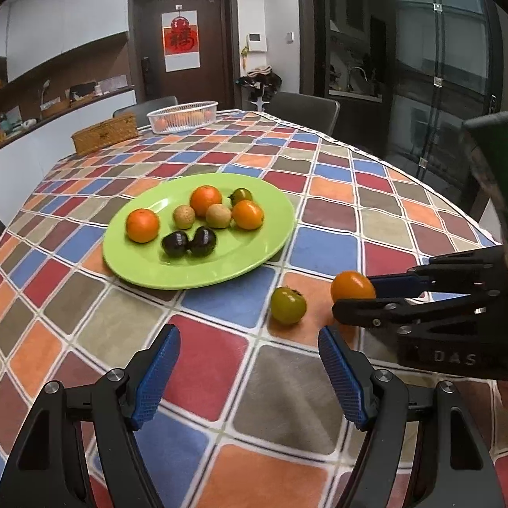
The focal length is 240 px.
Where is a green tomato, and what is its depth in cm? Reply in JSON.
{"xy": [287, 306], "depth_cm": 16.8}
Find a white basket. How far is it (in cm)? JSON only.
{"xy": [183, 117], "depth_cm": 65.2}
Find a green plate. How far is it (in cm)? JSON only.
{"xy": [240, 251], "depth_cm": 22.4}
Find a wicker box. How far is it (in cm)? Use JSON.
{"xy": [118, 129], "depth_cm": 67.6}
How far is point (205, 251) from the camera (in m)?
0.222
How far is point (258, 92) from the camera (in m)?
1.706
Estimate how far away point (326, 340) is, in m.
0.104
